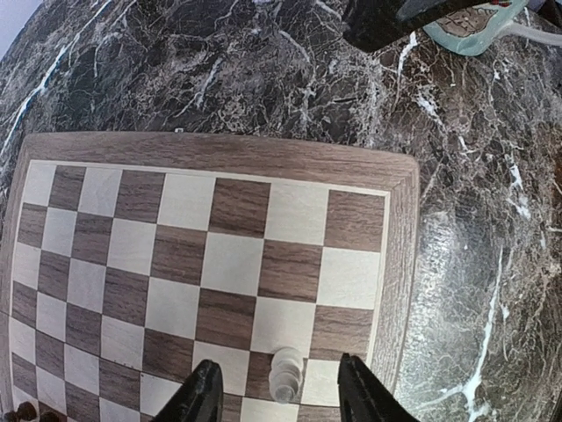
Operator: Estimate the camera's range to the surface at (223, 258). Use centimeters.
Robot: Roughly 15.5 cm.
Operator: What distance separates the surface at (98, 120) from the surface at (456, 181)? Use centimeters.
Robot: 27.9 cm
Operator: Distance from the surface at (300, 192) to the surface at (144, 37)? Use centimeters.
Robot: That's roughly 21.4 cm.
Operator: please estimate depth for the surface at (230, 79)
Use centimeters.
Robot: The depth is 21.1 cm.
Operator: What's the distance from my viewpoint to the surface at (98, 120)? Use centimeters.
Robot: I'd say 21.3 cm.
